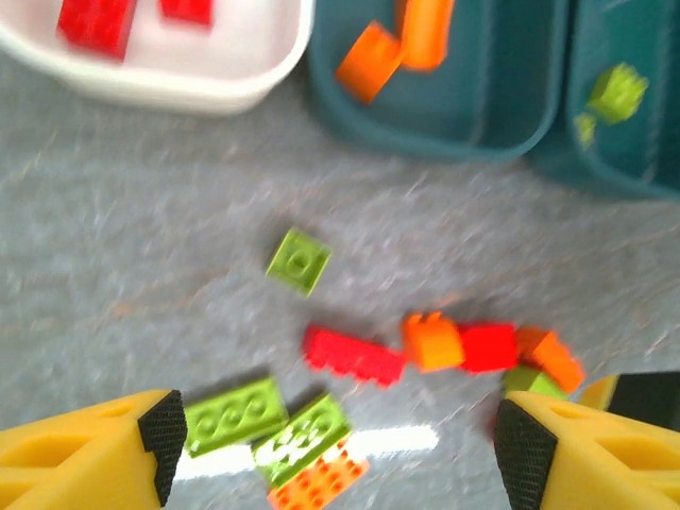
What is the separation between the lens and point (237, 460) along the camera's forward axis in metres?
0.274

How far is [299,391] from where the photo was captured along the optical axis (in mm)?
286

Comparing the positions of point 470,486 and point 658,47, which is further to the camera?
point 658,47

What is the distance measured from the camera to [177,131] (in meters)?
0.270

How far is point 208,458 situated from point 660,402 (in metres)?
0.260

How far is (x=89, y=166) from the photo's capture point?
0.256 metres

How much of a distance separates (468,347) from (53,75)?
0.317 meters

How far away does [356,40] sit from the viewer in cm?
30.2

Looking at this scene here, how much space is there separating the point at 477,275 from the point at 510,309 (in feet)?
0.133

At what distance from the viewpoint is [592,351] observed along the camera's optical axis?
354 millimetres

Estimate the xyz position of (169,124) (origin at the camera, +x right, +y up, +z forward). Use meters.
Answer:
(-0.107, 0.085, 0.269)

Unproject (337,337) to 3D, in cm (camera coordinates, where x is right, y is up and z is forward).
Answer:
(0.2, -5.1, 26.3)

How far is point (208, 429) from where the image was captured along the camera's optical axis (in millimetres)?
262

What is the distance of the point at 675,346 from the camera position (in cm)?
37.8

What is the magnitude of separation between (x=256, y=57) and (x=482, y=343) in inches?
9.83

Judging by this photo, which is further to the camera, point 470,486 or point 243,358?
point 470,486

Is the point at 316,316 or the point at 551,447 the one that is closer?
the point at 551,447

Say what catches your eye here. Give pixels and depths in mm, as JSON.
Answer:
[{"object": "green brick", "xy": [618, 90], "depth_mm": 340}]
